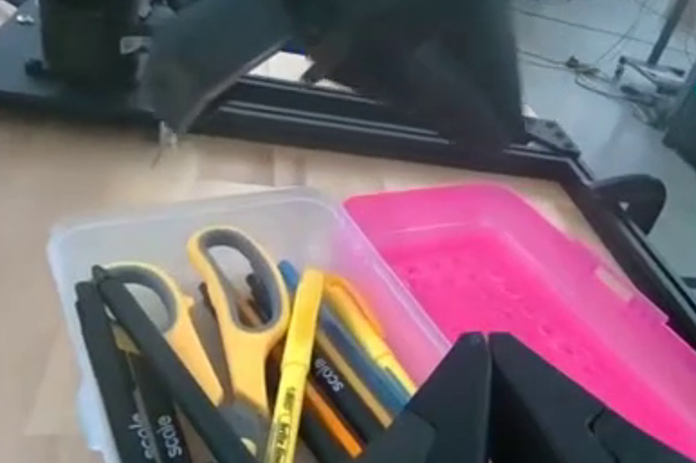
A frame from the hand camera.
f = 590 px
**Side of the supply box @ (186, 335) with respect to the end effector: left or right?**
left

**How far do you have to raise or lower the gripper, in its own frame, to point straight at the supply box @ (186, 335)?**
53 mm down

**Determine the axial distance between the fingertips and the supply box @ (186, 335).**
114 mm

